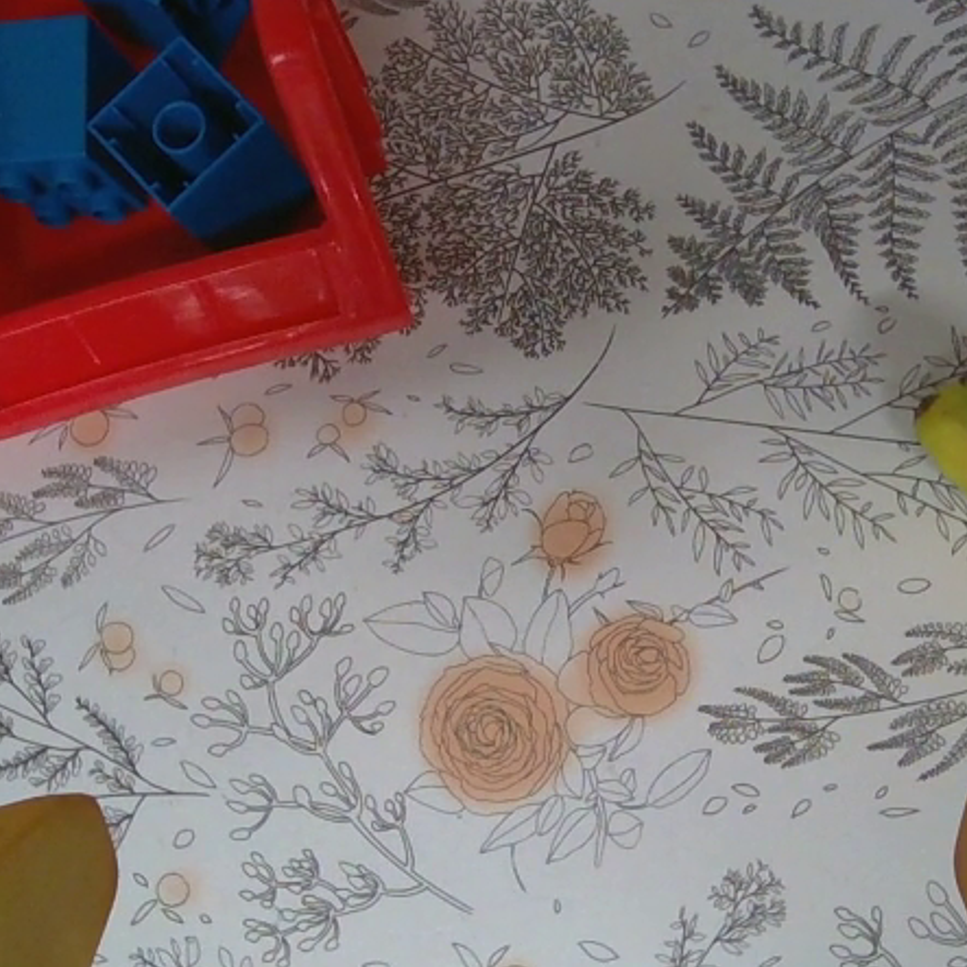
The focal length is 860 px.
What planar move lines the claw up with the blue blocks @ (149, 116), no forward motion?
Answer: The offset is 92 mm to the left and 71 mm up.
Along the gripper's pointing direction, how far is the fingertip plane from the blue blocks @ (149, 116)?
Answer: Around 158 mm forward.
